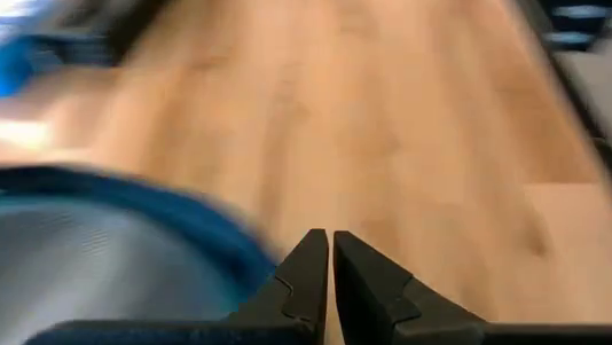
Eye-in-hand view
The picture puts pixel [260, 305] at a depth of 6.1 centimeters.
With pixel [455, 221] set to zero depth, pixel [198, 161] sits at 5.5 centimeters.
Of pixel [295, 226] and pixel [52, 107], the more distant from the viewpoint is pixel [52, 107].
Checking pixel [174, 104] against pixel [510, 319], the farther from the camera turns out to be pixel [174, 104].
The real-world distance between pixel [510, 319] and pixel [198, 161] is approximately 24.8 centimeters.
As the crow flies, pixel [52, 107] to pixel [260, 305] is 41.2 centimeters.
